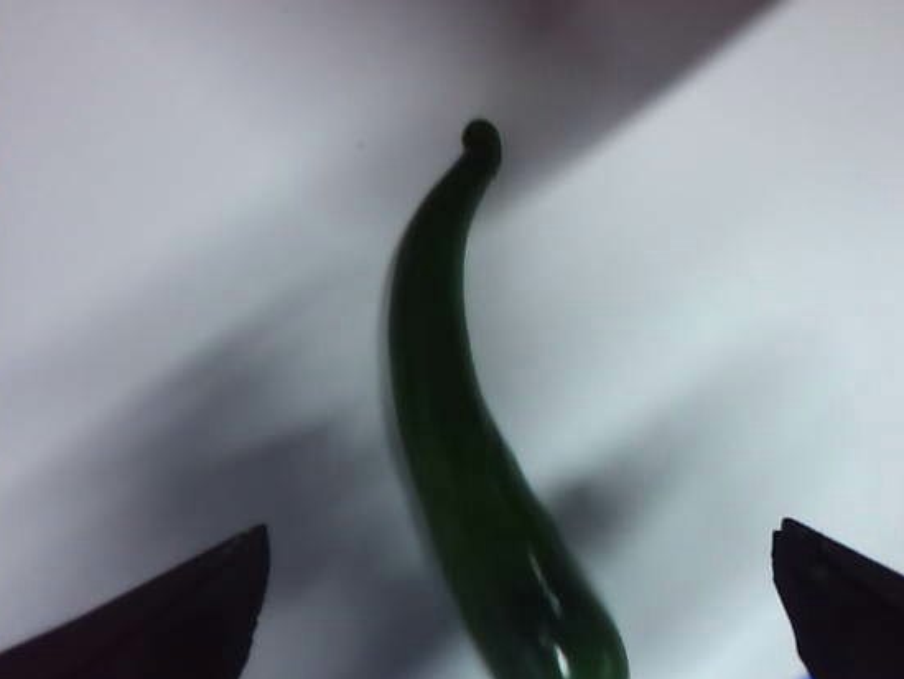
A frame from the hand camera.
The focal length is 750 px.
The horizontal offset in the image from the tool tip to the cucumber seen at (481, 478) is 1.0 centimeters left.
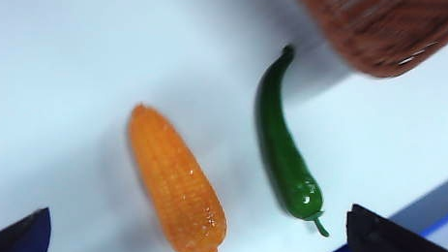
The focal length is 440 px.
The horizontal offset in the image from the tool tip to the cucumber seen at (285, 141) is 7.0 centimeters right.
